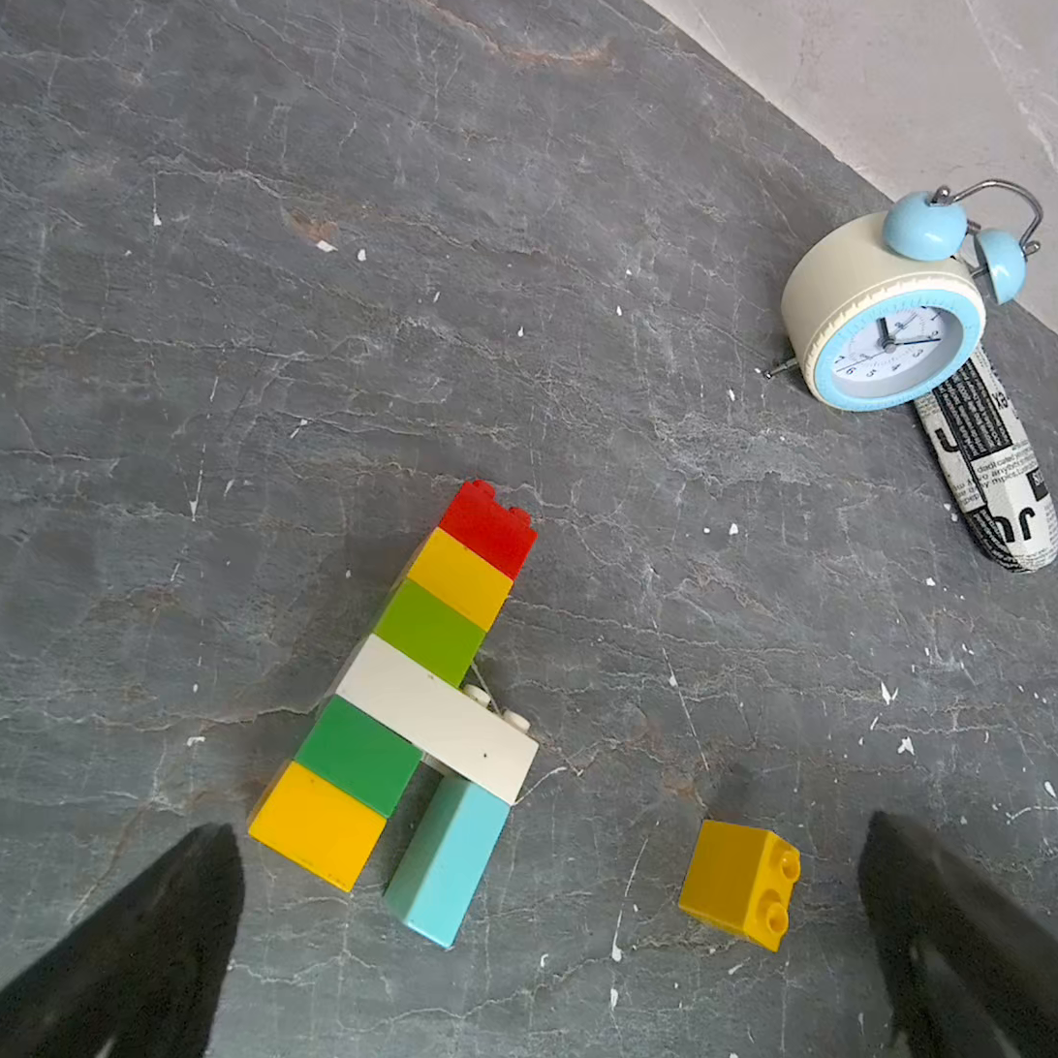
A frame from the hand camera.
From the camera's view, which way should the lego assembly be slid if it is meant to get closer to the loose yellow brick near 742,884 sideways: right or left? Right.
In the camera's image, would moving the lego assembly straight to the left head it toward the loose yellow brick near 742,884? No.
